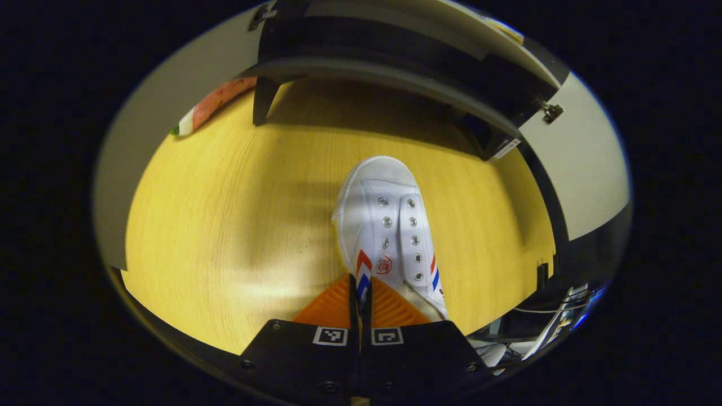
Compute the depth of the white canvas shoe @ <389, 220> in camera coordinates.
around 159 millimetres

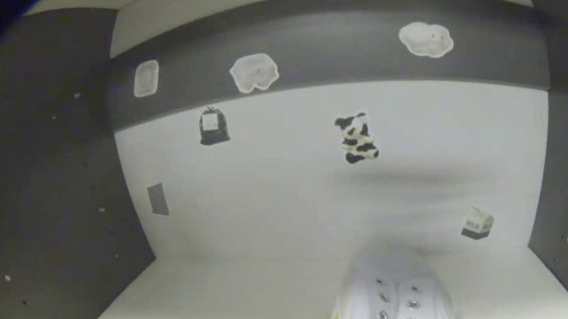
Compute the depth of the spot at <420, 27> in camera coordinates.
around 214 millimetres

